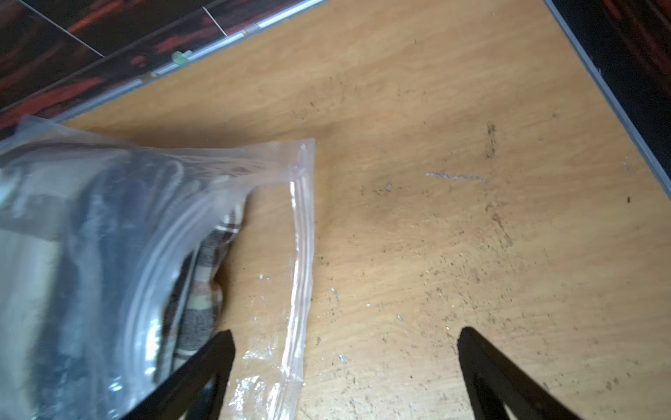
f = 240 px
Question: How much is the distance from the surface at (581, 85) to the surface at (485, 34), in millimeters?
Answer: About 125mm

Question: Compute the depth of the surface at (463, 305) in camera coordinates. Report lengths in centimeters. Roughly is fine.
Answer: About 24cm

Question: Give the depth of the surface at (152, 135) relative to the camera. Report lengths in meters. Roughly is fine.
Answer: About 0.42m

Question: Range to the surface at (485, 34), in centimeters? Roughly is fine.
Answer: About 31cm

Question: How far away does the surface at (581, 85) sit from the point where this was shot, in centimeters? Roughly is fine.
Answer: About 27cm

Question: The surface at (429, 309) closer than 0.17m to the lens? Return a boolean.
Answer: False

